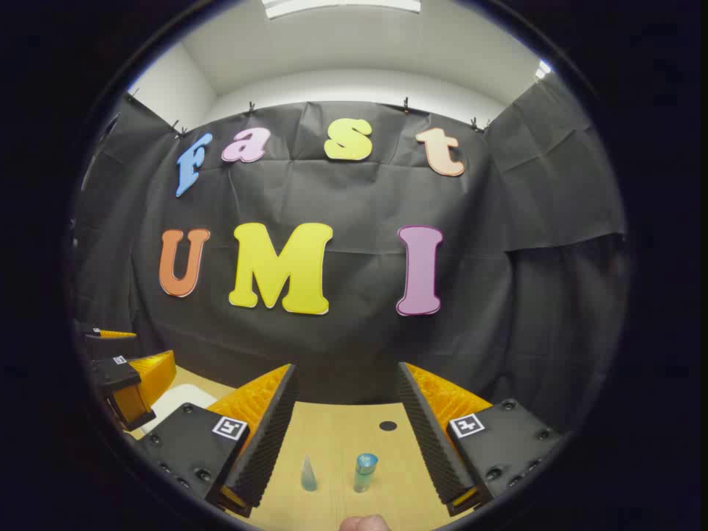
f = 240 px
measured depth of the point at (301, 319): 70.7 cm
the point at (541, 285) / the point at (301, 319) distance: 89.1 cm
the point at (466, 290) depth from viewpoint: 75.5 cm
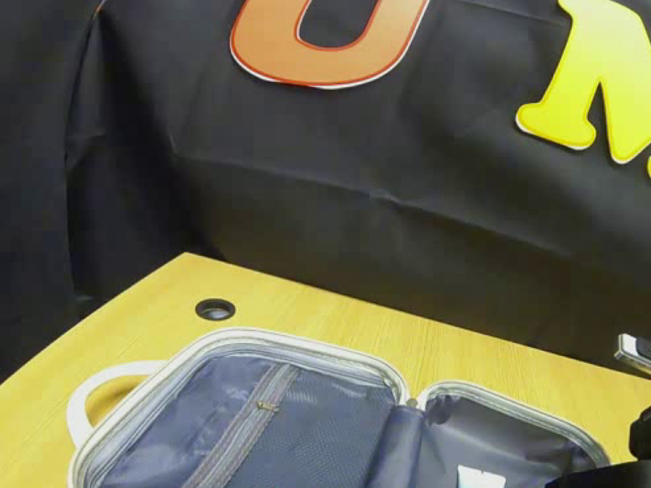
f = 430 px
measured depth of the point at (171, 329): 49.0 cm
the point at (435, 89) / the point at (596, 373) distance: 55.7 cm
the point at (343, 391) depth from viewpoint: 36.7 cm
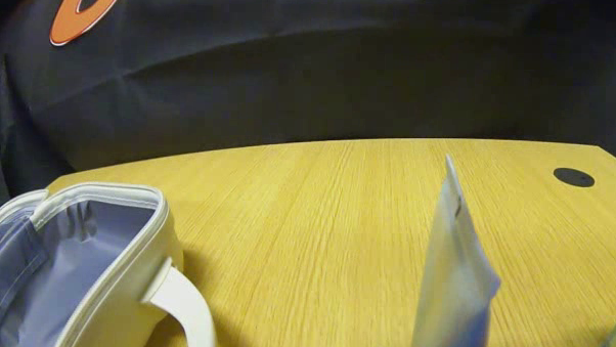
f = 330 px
measured depth of the point at (545, 90): 37.0 cm
the point at (477, 86) / the point at (247, 190) distance: 33.7 cm
the point at (231, 311) depth from viewpoint: 19.9 cm
